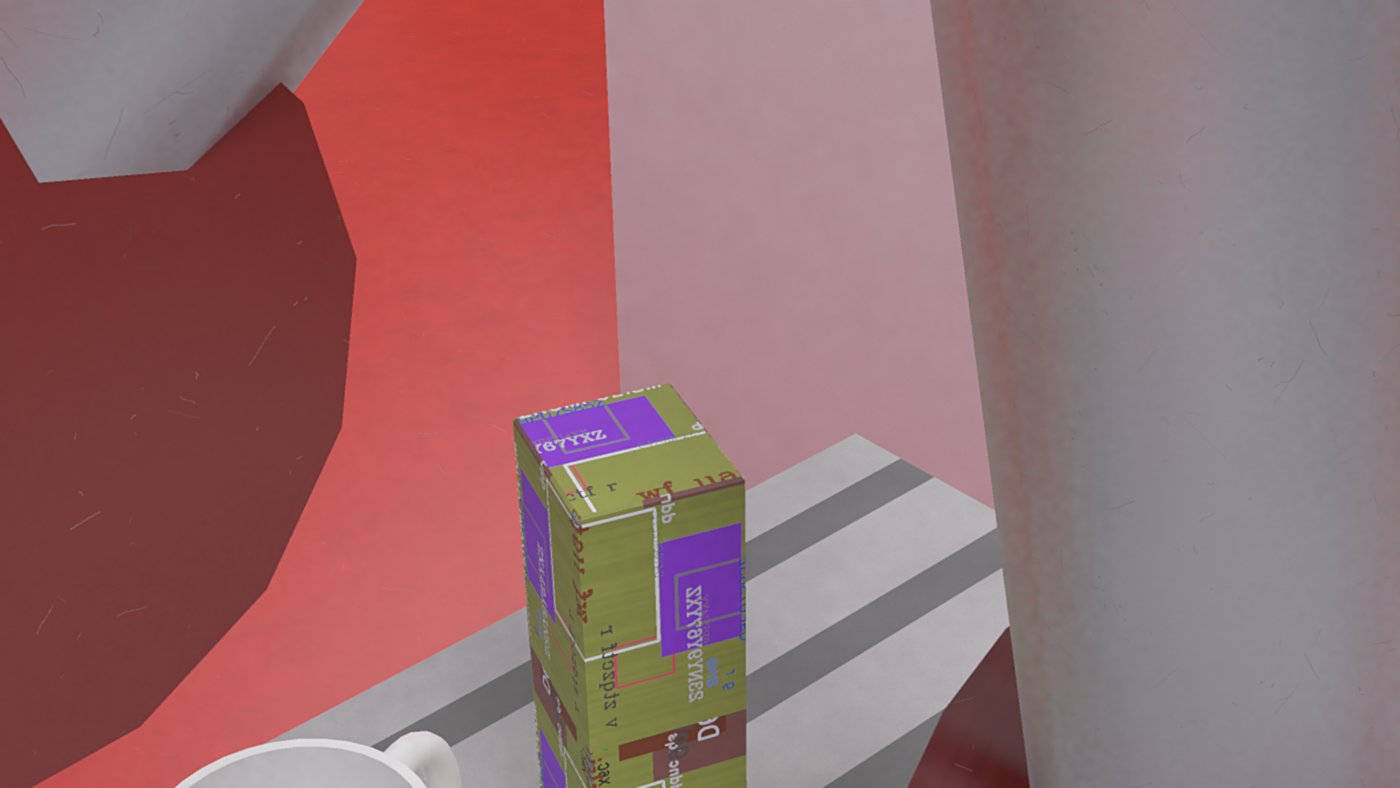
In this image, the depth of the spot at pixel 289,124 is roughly 232 mm.
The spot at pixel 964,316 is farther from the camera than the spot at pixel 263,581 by 1565 mm.
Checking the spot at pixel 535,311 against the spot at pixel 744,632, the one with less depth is the spot at pixel 744,632.
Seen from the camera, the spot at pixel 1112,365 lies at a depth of 286 mm.
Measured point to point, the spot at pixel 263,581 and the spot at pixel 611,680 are 239 mm apart.
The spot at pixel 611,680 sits 486 mm from the camera.
